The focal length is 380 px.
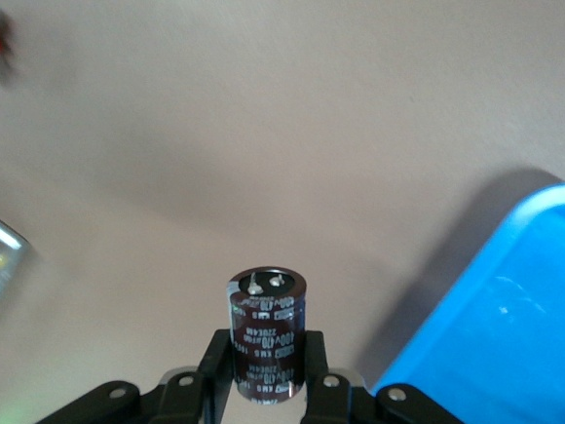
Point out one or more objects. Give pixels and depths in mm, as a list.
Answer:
- dark brown electrolytic capacitor (266,322): 134 mm

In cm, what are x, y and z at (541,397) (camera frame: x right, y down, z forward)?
(21.0, 15.0, 29.5)

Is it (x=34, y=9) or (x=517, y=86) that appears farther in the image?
(x=34, y=9)

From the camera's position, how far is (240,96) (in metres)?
0.269

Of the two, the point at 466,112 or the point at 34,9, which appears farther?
the point at 34,9

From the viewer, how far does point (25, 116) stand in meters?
0.299

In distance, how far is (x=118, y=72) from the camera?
27.8 cm

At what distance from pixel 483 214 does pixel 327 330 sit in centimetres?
15.1

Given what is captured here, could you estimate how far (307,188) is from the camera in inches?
11.03

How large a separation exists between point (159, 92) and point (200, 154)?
53 millimetres

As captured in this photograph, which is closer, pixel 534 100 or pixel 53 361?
pixel 534 100

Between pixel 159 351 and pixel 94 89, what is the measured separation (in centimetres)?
22.9

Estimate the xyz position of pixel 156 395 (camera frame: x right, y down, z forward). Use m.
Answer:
(-0.040, 0.057, 0.117)

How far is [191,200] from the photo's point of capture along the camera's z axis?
29.7 cm

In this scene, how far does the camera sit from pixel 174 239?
30.9 cm

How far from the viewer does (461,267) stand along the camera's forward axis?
10.95 inches

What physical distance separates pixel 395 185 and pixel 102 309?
275mm

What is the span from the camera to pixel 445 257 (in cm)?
27.8
